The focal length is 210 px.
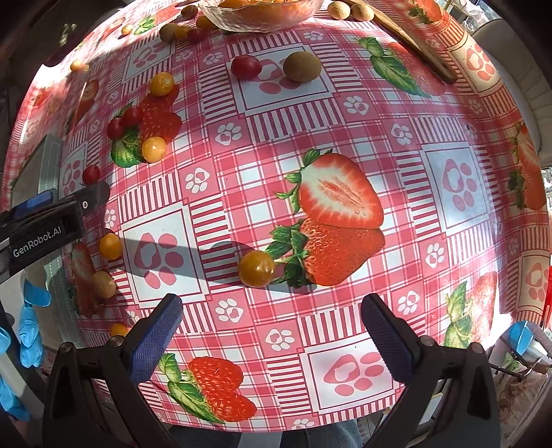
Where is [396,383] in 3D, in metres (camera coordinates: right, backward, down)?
(0.109, -0.126, 0.129)

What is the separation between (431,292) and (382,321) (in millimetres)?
88

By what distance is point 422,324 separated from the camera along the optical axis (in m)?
0.126

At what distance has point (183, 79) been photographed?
0.483ft

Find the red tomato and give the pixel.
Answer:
[90,174]

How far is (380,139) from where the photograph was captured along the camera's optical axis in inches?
5.11

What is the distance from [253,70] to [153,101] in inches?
4.02

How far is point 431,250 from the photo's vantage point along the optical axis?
126 millimetres

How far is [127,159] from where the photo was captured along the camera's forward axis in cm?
15.3

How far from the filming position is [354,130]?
13.2 centimetres

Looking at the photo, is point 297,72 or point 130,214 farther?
point 130,214

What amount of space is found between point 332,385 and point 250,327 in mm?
84

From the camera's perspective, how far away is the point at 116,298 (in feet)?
0.511

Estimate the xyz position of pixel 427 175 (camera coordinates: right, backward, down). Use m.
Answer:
(0.120, -0.126, -0.045)

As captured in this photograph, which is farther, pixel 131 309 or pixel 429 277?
pixel 131 309

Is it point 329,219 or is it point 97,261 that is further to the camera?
point 97,261

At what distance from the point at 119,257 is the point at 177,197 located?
81 mm

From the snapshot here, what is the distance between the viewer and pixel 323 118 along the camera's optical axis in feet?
0.439

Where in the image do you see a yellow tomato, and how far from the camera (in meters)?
[257,269], 0.122 meters
